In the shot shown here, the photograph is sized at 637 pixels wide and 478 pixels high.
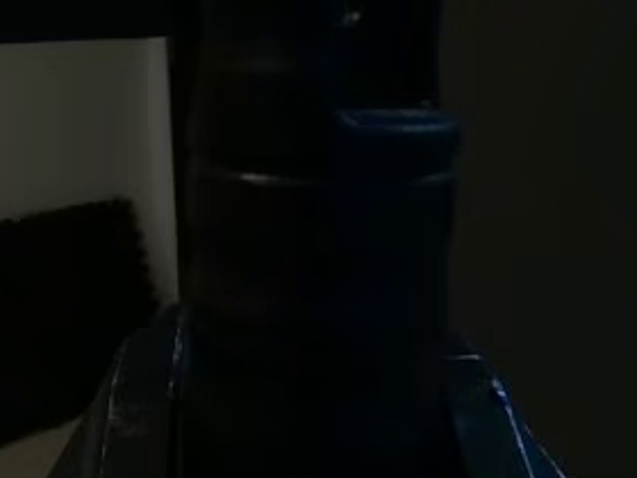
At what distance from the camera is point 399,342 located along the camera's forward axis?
69 mm

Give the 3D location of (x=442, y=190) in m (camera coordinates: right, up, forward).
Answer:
(0.009, 0.004, 0.068)

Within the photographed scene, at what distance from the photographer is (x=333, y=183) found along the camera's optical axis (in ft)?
0.21

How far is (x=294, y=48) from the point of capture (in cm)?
6.3

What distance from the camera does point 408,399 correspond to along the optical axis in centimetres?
7.1

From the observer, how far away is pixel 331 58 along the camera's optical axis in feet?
0.21

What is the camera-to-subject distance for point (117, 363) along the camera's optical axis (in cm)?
8.2

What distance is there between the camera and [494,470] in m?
0.07

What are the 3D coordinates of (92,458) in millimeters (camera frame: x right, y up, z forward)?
(-18, -18, 72)

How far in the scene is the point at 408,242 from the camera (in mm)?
67

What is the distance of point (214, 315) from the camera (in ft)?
0.23
